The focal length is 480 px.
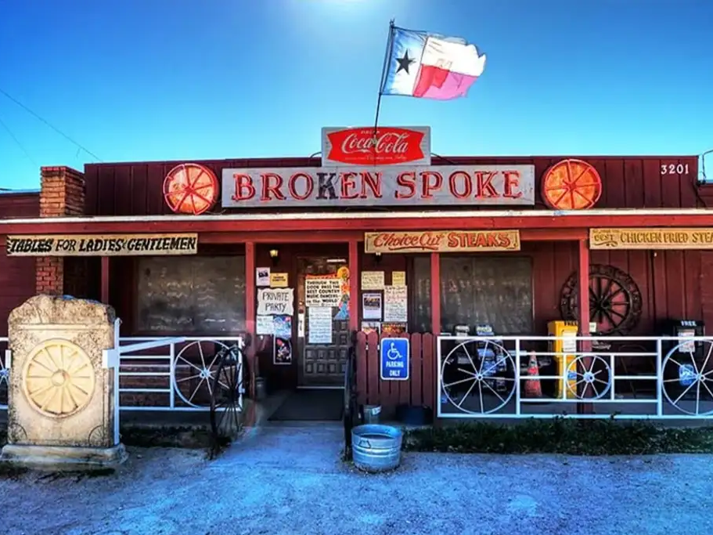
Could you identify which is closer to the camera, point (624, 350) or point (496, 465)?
point (496, 465)

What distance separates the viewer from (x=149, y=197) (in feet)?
27.0

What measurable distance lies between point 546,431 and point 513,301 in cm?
312

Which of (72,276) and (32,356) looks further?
(72,276)

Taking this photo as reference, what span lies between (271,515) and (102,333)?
2.28 metres

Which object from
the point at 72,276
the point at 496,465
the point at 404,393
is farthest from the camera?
the point at 72,276

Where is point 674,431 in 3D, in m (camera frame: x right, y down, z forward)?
(3.42, 1.77, 5.15)

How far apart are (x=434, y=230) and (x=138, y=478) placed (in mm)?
3997

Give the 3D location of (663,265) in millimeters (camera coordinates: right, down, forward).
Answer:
(4993, -25, 7775)

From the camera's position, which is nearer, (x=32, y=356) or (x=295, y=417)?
(x=32, y=356)

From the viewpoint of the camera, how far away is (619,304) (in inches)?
307

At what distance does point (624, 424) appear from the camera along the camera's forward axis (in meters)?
5.31

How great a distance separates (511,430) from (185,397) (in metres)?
4.16

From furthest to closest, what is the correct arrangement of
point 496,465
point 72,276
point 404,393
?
point 72,276 → point 404,393 → point 496,465

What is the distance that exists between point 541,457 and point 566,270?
409 centimetres

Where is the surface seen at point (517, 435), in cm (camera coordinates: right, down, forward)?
(169, 175, 502)

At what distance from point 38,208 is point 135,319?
276 centimetres

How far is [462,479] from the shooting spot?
4111mm

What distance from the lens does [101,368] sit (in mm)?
4404

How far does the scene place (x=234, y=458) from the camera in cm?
466

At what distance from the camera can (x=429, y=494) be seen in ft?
12.5

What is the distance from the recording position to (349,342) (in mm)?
5818

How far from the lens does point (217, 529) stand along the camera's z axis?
328 centimetres
